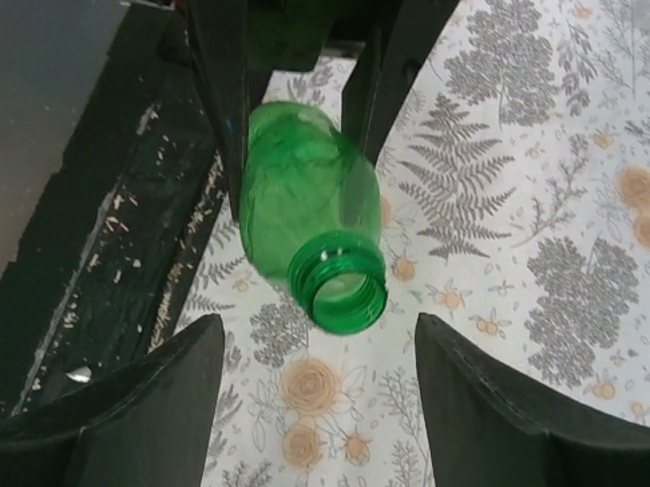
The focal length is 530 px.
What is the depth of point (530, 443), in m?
0.07
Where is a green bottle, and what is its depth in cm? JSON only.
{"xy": [310, 194], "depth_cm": 18.4}
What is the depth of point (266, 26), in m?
0.22
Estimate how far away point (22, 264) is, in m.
0.41
